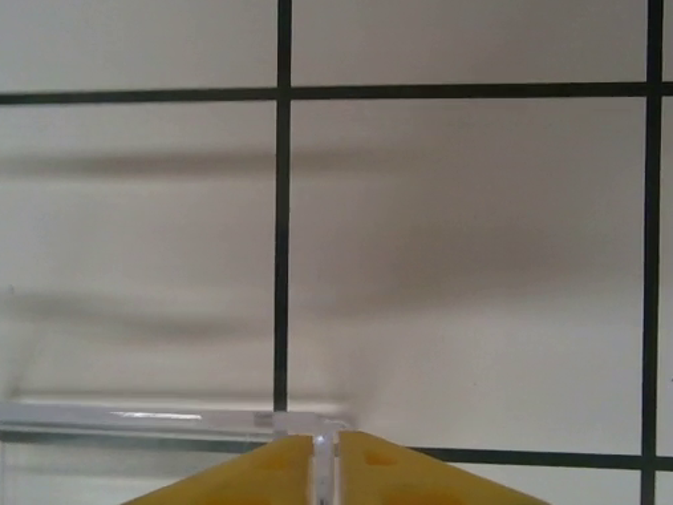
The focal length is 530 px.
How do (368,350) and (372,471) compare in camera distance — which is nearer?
(372,471)

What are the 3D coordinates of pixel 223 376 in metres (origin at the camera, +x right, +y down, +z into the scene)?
(-0.032, 0.035, 0.147)

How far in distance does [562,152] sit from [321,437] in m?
0.101

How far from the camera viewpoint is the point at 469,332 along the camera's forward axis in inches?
5.68

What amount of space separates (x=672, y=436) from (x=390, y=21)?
0.135 metres

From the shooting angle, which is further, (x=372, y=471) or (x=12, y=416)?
(x=12, y=416)

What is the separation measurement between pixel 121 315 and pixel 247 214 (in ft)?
0.155

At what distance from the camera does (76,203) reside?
5.92 inches

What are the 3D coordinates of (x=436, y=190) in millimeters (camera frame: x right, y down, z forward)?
(27, -17, 146)

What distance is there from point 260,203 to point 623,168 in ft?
0.323

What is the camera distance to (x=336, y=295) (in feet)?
0.480

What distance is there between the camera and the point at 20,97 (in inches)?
5.99

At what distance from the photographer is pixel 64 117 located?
15.1cm

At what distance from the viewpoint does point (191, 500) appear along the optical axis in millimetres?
66

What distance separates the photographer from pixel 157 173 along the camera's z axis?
149 millimetres

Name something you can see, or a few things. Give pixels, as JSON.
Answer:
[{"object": "clear box", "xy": [89, 416]}]

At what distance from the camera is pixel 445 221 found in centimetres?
14.5
